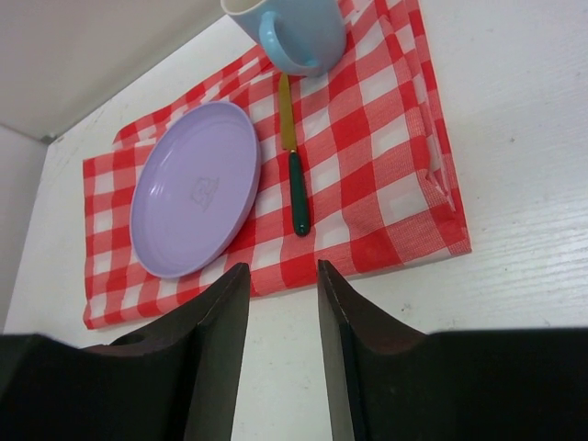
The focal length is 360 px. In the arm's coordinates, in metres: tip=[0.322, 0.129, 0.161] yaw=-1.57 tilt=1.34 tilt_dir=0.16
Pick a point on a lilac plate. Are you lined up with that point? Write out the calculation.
Lilac plate: at (193, 187)
Where the gripper would land, going straight down: (400, 315)
Gap right in the image ≈ -0.214 m
Gap up in the image ≈ 0.162 m
Image right, in the arm's axes = (cos(yaw), sin(yaw)) = (cos(-1.57), sin(-1.57)) = (0.001, -1.000)
Image up, in the arm's axes = (-sin(yaw), cos(yaw)) = (1.000, 0.001)
Move = gap right * image right + gap up * image up = -0.214 * (0.001, -1.000) + 0.162 * (1.000, 0.001) = (0.162, 0.214) m
Goal = tip + move = (0.322, 0.129) + (0.162, 0.214) = (0.484, 0.343) m
Length of the move = sqrt(0.162^2 + 0.214^2) = 0.268 m
Lined up (within 0.02 m)? 0.268 >= 0.02, so no
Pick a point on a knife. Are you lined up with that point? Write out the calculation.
Knife: at (295, 175)
Where the gripper would land, going straight down: (400, 315)
Gap right in the image ≈ -0.071 m
Gap up in the image ≈ 0.126 m
Image right, in the arm's axes = (cos(yaw), sin(yaw)) = (cos(-1.57), sin(-1.57)) = (0.001, -1.000)
Image up, in the arm's axes = (-sin(yaw), cos(yaw)) = (1.000, 0.001)
Move = gap right * image right + gap up * image up = -0.071 * (0.001, -1.000) + 0.126 * (1.000, 0.001) = (0.126, 0.071) m
Goal = tip + move = (0.322, 0.129) + (0.126, 0.071) = (0.448, 0.200) m
Length of the move = sqrt(0.126^2 + 0.071^2) = 0.145 m
Lined up (within 0.02 m)? 0.145 >= 0.02, so no
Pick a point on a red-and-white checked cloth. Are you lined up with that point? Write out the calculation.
Red-and-white checked cloth: at (386, 157)
Where the gripper would land, going straight down: (400, 315)
Gap right in the image ≈ 0.015 m, ignoring height (the point only appears left of the landing spot because of the viewpoint)
Gap up in the image ≈ 0.107 m
Image right, in the arm's axes = (cos(yaw), sin(yaw)) = (cos(-1.57), sin(-1.57)) = (0.001, -1.000)
Image up, in the arm's axes = (-sin(yaw), cos(yaw)) = (1.000, 0.001)
Move = gap right * image right + gap up * image up = 0.015 * (0.001, -1.000) + 0.107 * (1.000, 0.001) = (0.107, -0.015) m
Goal = tip + move = (0.322, 0.129) + (0.107, -0.015) = (0.429, 0.114) m
Length of the move = sqrt(0.107^2 + (-0.015)^2) = 0.108 m
Lined up (within 0.02 m)? 0.108 >= 0.02, so no
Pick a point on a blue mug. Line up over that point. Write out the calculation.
Blue mug: at (307, 32)
Where the gripper would land, going straight down: (400, 315)
Gap right in the image ≈ -0.024 m
Gap up in the image ≈ 0.224 m
Image right, in the arm's axes = (cos(yaw), sin(yaw)) = (cos(-1.57), sin(-1.57)) = (0.001, -1.000)
Image up, in the arm's axes = (-sin(yaw), cos(yaw)) = (1.000, 0.001)
Move = gap right * image right + gap up * image up = -0.024 * (0.001, -1.000) + 0.224 * (1.000, 0.001) = (0.224, 0.024) m
Goal = tip + move = (0.322, 0.129) + (0.224, 0.024) = (0.546, 0.153) m
Length of the move = sqrt(0.224^2 + 0.024^2) = 0.225 m
Lined up before moving (within 0.02 m)? 0.225 >= 0.02, so no
